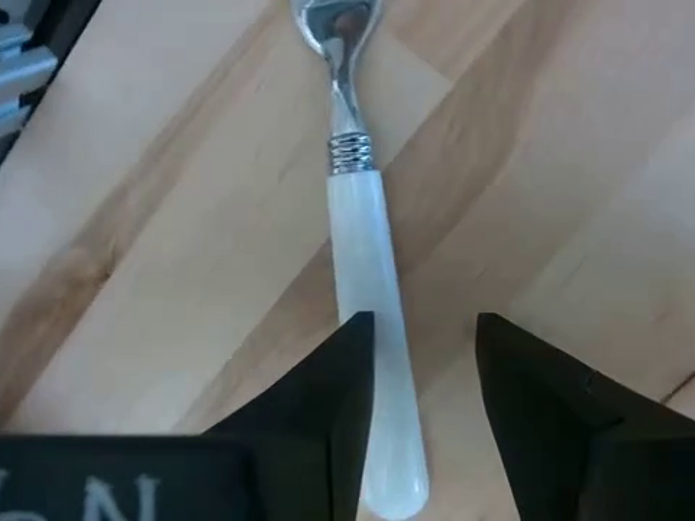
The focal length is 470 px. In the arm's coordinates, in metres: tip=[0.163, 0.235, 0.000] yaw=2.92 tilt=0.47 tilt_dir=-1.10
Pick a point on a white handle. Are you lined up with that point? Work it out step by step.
White handle: at (396, 482)
Going straight down, the gripper lands at: (441, 337)
Error right in the image ≈ -0.009 m
Error up in the image ≈ -0.033 m
Image right, in the arm's axes = (cos(yaw), sin(yaw)) = (cos(2.92), sin(2.92)) = (-0.976, 0.220)
Image up, in the arm's axes = (-sin(yaw), cos(yaw)) = (-0.220, -0.976)
Move = error right × image right + error up × image up = -0.009 × (-0.976, 0.220) + (-0.033) × (-0.220, -0.976) = (0.016, 0.030) m
New position = tip + move = (0.163, 0.235) + (0.016, 0.030) = (0.179, 0.265) m
Distance to move = √(0.016² + 0.030²) = 0.034 m
Lined up (within 0.02 m)? 0.034 ≥ 0.02, so no
